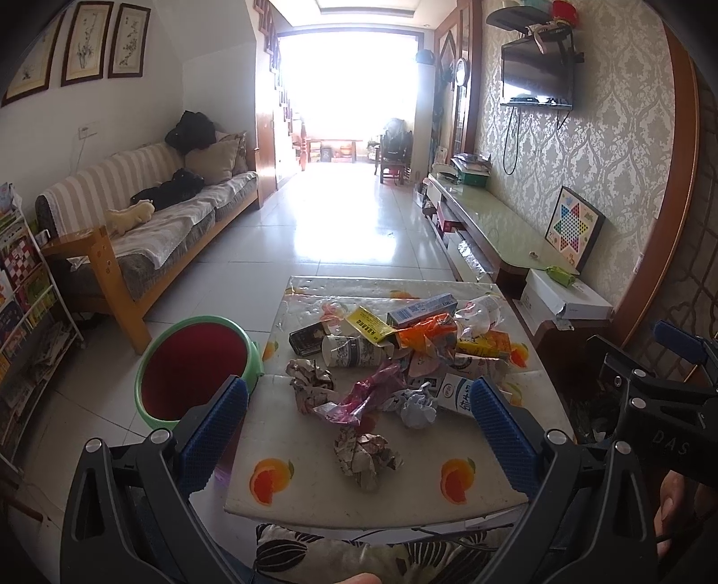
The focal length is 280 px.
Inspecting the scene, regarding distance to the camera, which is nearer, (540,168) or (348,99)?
(540,168)

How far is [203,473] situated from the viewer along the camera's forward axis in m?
0.066

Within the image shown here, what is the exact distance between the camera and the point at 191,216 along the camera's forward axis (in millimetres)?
1250

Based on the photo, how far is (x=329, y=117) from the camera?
3749 mm

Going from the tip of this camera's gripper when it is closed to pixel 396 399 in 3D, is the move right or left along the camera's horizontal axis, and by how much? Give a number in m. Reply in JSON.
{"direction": "right", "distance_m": 0.052}

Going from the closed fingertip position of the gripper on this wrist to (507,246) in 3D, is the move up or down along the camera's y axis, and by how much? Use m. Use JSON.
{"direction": "up", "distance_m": 0.264}

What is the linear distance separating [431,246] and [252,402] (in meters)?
1.714

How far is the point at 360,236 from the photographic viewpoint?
1937 millimetres

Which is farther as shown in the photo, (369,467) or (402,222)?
(402,222)

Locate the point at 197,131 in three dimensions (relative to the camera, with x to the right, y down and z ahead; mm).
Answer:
(-1362, -1438, 1696)

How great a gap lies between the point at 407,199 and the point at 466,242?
1.643 m

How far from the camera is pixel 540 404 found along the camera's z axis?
38.0 cm

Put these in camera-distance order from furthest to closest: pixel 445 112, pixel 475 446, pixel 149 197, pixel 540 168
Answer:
pixel 445 112 > pixel 149 197 > pixel 540 168 > pixel 475 446

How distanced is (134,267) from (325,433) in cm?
106.7

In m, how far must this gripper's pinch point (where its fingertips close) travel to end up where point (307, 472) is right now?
0.261

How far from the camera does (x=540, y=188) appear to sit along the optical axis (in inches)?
45.43

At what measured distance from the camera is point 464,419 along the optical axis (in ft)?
1.218

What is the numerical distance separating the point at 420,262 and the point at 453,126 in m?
1.650

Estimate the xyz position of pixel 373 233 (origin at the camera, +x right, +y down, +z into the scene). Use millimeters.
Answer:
(99, -501, 1977)

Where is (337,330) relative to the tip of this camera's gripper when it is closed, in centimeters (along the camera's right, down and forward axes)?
(-4.1, 1.9, 38.8)

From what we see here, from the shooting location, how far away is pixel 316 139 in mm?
4170

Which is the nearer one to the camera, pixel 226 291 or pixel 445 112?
pixel 226 291

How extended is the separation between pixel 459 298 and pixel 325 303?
310mm

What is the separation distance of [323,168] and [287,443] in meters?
4.445

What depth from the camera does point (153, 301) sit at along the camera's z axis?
1.031 meters

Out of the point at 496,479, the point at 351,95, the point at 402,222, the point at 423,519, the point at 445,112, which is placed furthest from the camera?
the point at 351,95

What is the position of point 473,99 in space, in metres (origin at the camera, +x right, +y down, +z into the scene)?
(0.950, -1.685, 1.696)
